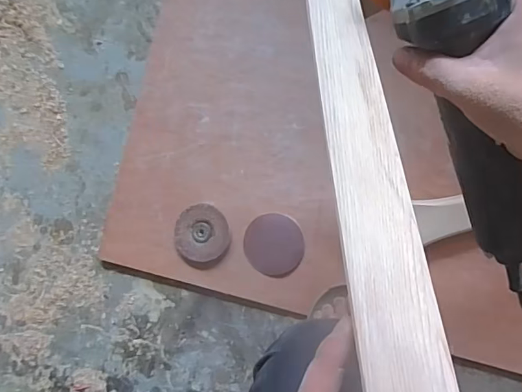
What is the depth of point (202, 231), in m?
0.747
